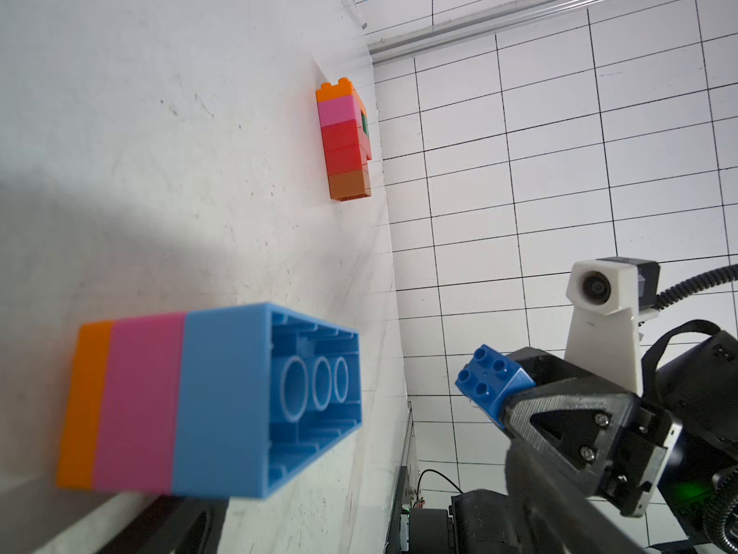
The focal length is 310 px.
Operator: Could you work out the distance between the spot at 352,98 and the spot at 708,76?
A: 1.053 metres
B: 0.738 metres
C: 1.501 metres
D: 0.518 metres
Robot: B
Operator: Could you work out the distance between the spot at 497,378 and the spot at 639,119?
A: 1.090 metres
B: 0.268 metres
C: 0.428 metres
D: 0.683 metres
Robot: D
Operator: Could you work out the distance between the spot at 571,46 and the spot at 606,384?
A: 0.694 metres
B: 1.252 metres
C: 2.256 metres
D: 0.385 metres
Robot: A
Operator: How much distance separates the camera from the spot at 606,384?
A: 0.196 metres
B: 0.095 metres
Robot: A
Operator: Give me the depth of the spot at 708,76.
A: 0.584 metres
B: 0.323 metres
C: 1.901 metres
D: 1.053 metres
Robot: A
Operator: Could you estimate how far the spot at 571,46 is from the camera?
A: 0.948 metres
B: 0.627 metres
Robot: B
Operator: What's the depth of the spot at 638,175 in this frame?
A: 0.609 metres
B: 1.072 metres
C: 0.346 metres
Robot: A
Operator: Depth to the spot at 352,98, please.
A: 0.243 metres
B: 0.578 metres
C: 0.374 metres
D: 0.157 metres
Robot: A
